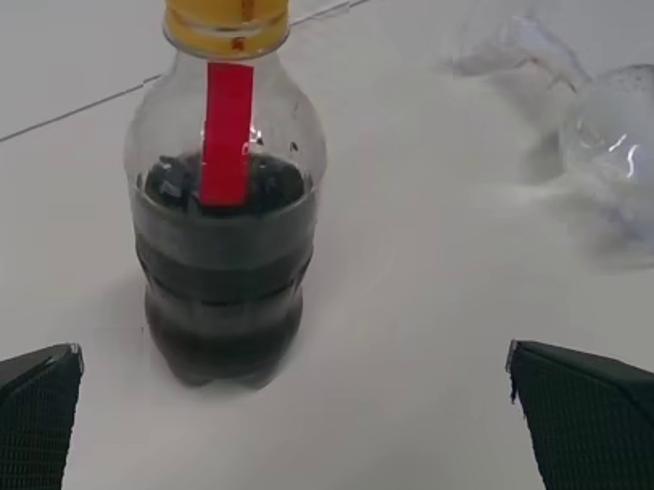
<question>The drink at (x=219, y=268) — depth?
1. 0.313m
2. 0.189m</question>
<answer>2</answer>
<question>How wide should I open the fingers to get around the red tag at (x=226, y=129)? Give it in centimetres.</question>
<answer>1.2cm</answer>
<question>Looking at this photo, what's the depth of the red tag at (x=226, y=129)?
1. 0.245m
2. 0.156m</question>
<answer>2</answer>
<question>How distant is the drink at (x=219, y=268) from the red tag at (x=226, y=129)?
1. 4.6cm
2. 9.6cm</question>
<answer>1</answer>
